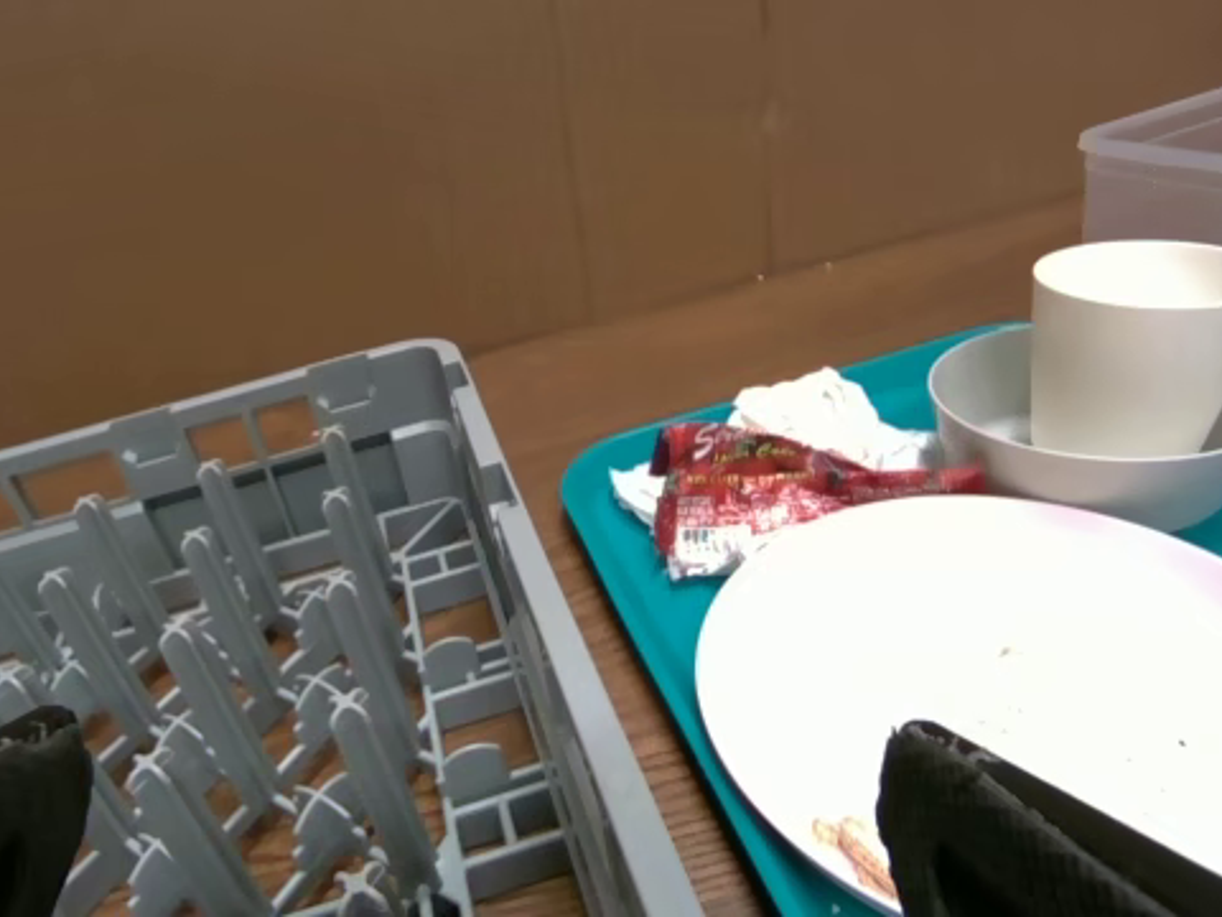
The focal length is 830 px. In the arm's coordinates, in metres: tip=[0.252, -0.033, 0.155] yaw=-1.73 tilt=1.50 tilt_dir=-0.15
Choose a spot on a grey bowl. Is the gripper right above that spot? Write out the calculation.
Grey bowl: pixel (1167, 495)
Spot straight below the gripper: below the image
Gap right in the image ≈ 0.227 m
Gap up in the image ≈ 0.184 m
Image right, in the arm's axes = (cos(yaw), sin(yaw)) = (cos(-1.73), sin(-1.73)) = (-0.159, -0.987)
Image up, in the arm's axes = (-sin(yaw), cos(yaw)) = (0.987, -0.159)
Move = gap right · image right + gap up · image up = 0.227 · (-0.159, -0.987) + 0.184 · (0.987, -0.159) = (0.146, -0.253) m
Target = tip + move = (0.252, -0.033) + (0.146, -0.253) = (0.398, -0.286) m
Length of the move = √(0.146² + (-0.253)²) = 0.292 m
Lined up (within 0.02 m)? 0.292 ≥ 0.02, so no
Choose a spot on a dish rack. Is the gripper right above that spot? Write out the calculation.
Dish rack: pixel (156, 599)
Spot straight below the gripper: below the image
Gap right in the image ≈ -0.191 m
Gap up in the image ≈ 0.245 m
Image right, in the arm's axes = (cos(yaw), sin(yaw)) = (cos(-1.73), sin(-1.73)) = (-0.159, -0.987)
Image up, in the arm's axes = (-sin(yaw), cos(yaw)) = (0.987, -0.159)
Move = gap right · image right + gap up · image up = -0.191 · (-0.159, -0.987) + 0.245 · (0.987, -0.159) = (0.272, 0.150) m
Target = tip + move = (0.252, -0.033) + (0.272, 0.150) = (0.524, 0.117) m
Length of the move = √(0.272² + 0.150²) = 0.311 m
Lined up (within 0.02 m)? 0.311 ≥ 0.02, so no
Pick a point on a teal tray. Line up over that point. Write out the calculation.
Teal tray: pixel (665, 607)
Spot straight below the gripper: below the image
Gap right in the image ≈ 0.044 m
Gap up in the image ≈ 0.200 m
Image right, in the arm's axes = (cos(yaw), sin(yaw)) = (cos(-1.73), sin(-1.73)) = (-0.159, -0.987)
Image up, in the arm's axes = (-sin(yaw), cos(yaw)) = (0.987, -0.159)
Move = gap right · image right + gap up · image up = 0.044 · (-0.159, -0.987) + 0.200 · (0.987, -0.159) = (0.190, -0.075) m
Target = tip + move = (0.252, -0.033) + (0.190, -0.075) = (0.442, -0.108) m
Length of the move = √(0.190² + (-0.075)²) = 0.204 m
Lined up already (within 0.02 m)? 0.204 ≥ 0.02, so no
